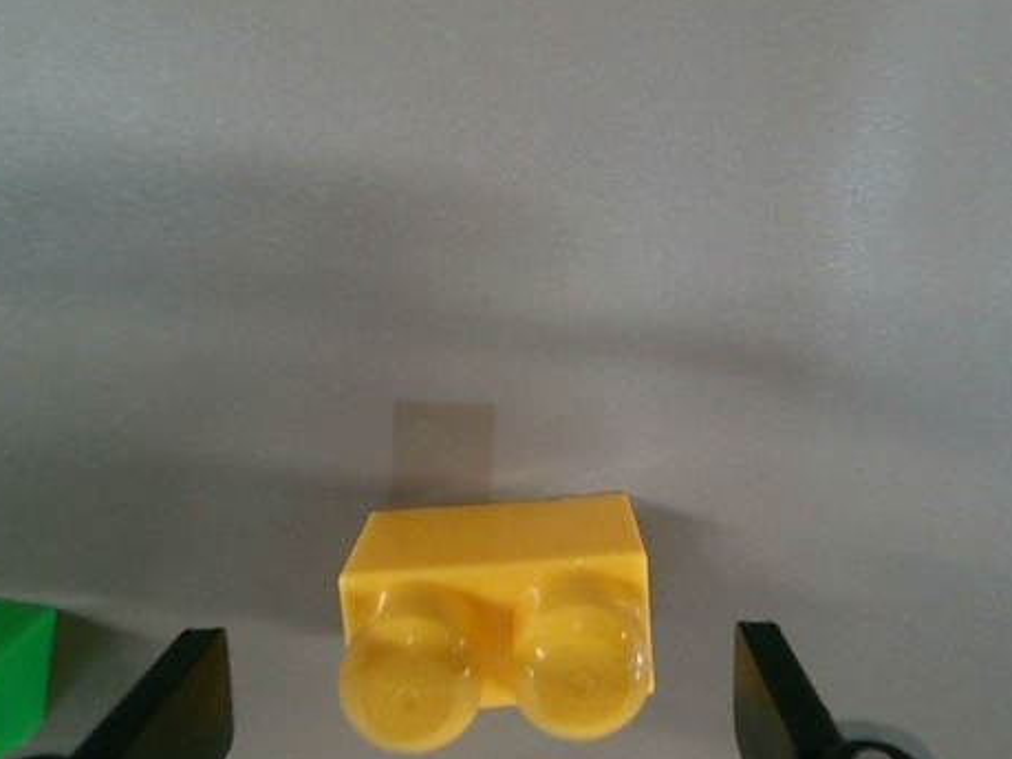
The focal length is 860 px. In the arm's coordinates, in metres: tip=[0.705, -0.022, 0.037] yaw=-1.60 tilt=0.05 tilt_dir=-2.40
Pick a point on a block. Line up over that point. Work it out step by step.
Block: at (477, 605)
Spot straight below the gripper: (489, 592)
Offset right in the image ≈ -0.003 m
Offset up in the image ≈ -0.003 m
Image right, in the arm's axes = (cos(yaw), sin(yaw)) = (cos(-1.60), sin(-1.60)) = (-0.029, -1.000)
Image up, in the arm's axes = (-sin(yaw), cos(yaw)) = (1.000, -0.029)
Move = offset right × image right + offset up × image up = -0.003 × (-0.029, -1.000) + (-0.003) × (1.000, -0.029) = (-0.003, 0.003) m
New position = tip + move = (0.705, -0.022) + (-0.003, 0.003) = (0.702, -0.019) m
Length of the move = √((-0.003)² + 0.003²) = 0.004 m
Lined up before the move (within 0.02 m)? 0.004 < 0.02, so yes
